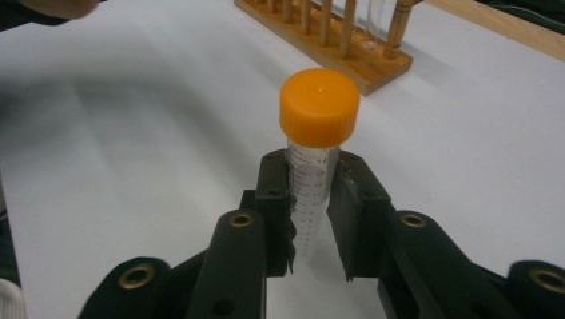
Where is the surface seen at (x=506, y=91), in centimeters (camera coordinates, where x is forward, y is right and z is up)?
(28.0, 21.8, 6.6)

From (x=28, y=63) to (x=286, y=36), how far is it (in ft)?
0.961

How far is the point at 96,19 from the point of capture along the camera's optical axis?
37.9 centimetres

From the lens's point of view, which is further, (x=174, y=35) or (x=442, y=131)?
(x=174, y=35)

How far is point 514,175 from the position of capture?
22.4cm

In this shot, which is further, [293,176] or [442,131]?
[442,131]

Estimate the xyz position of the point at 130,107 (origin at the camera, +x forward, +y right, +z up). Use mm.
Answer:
(278, -147, 50)

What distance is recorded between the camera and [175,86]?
296mm

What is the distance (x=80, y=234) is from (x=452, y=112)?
12.56 inches

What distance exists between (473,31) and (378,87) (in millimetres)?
168

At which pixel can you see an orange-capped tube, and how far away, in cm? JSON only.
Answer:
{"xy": [313, 160], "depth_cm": 8.2}

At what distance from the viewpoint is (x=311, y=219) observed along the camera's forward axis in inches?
4.15

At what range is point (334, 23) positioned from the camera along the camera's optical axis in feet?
1.079

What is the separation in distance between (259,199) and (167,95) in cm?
25.0

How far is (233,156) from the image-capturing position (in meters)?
0.240

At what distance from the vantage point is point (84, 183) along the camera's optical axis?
22.8 cm

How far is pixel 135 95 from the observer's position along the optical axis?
289mm

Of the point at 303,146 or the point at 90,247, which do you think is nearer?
the point at 303,146
